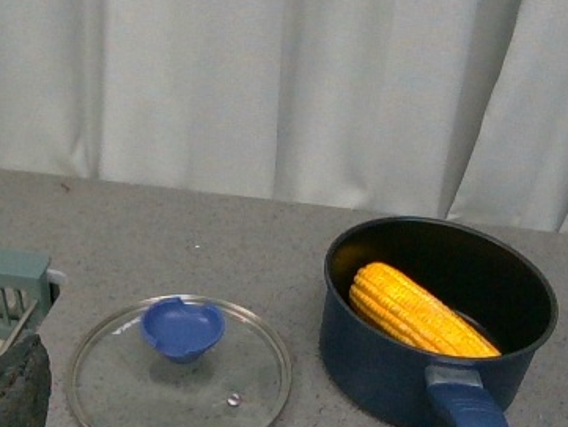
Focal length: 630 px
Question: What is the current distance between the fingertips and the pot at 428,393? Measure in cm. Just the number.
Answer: 31.3

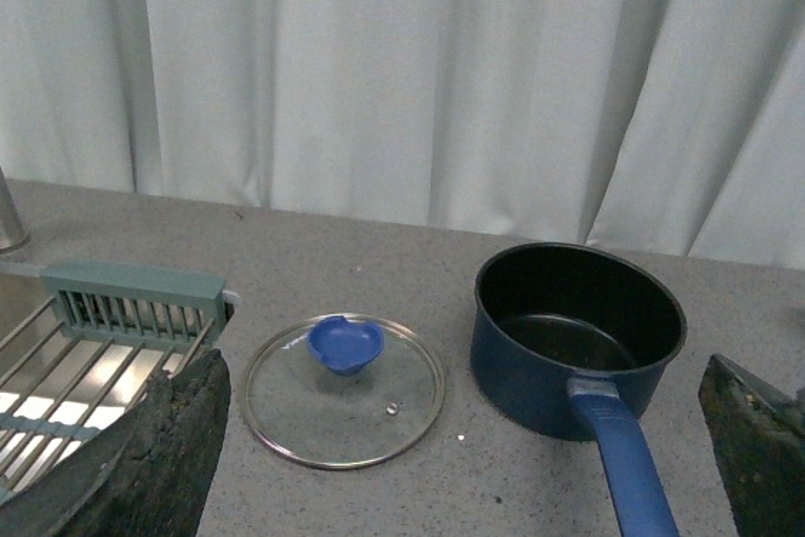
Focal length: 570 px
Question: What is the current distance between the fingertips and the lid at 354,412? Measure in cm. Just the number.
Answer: 37.5

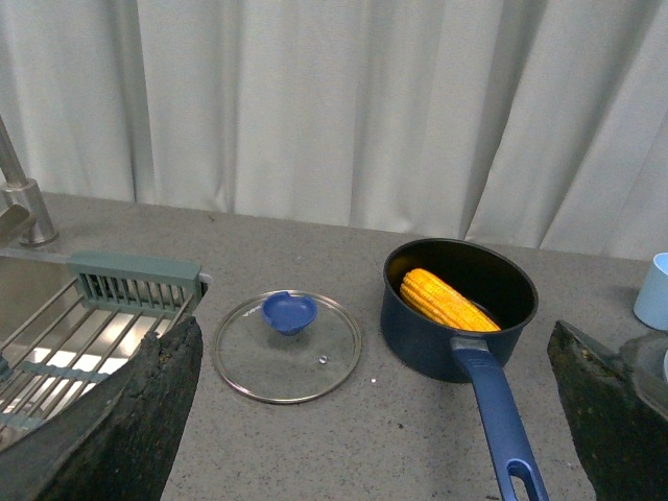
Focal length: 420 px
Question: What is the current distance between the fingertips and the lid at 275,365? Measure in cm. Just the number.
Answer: 37.3

